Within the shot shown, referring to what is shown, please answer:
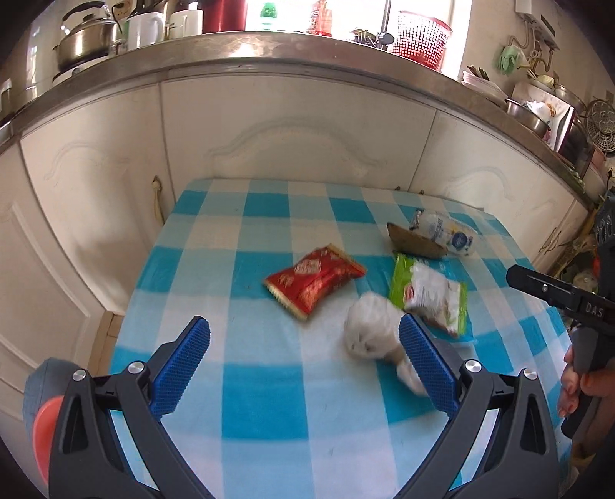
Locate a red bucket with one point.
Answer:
[42, 434]

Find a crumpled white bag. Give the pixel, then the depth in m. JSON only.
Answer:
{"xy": [371, 334], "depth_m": 0.148}

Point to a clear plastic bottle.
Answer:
(442, 230)

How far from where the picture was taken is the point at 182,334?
0.088 meters

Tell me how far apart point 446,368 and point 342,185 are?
324 mm

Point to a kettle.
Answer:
(85, 36)

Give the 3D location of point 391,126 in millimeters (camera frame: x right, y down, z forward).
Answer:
(130, -185, 298)

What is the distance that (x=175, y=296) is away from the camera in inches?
7.08

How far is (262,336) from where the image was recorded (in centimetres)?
16.8

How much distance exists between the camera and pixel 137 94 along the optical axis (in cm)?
21.3

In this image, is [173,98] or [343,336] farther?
[173,98]

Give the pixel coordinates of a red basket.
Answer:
(421,38)

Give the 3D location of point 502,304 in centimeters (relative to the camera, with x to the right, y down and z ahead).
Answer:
(25.7, 7.0, 21.8)

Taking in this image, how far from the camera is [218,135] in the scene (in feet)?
0.943

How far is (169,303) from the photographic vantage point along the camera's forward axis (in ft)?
0.570

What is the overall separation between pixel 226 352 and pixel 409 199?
35.1 centimetres

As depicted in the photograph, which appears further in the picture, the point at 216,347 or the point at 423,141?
the point at 423,141

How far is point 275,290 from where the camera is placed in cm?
19.2

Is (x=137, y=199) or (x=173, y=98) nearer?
(x=173, y=98)

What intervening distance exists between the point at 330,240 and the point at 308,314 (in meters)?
0.105

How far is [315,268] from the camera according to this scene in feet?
0.665

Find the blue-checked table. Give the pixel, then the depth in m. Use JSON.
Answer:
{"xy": [268, 402], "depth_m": 0.132}

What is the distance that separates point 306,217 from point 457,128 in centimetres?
30.3
